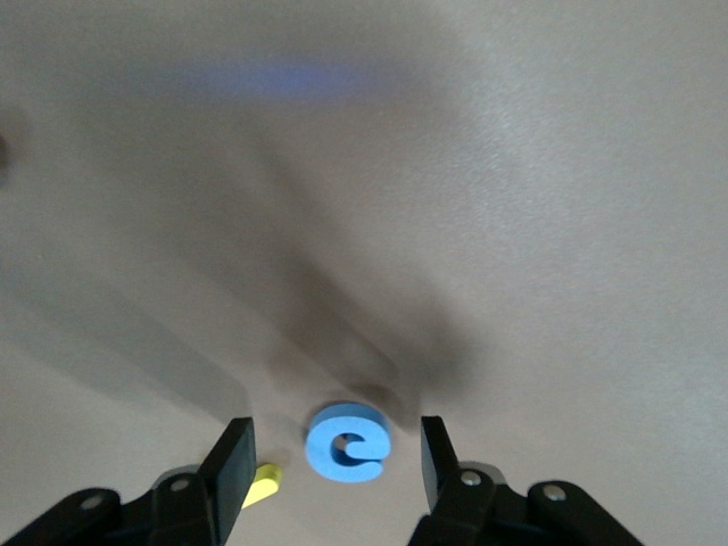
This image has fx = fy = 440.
Query: Estimate the sideways and vertical offset of the small blue letter from the gripper's line of sight. In centimeters, please. Use signs: + is right and down.
Result: 0.7, 0.9
Query: Need depth of the small blue letter from the camera. In centimeters, please.
Result: 16.0
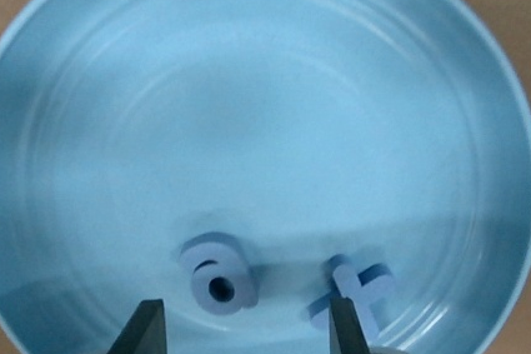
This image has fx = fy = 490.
Query: Estimate the sideways and vertical offset of the blue plate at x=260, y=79 from the gripper's line of sight. In centimeters, please. Use signs: + is right and down.
Result: 0.4, -8.1
Query: Need depth of the blue plate from the camera. In centimeters, please.
Result: 17.1
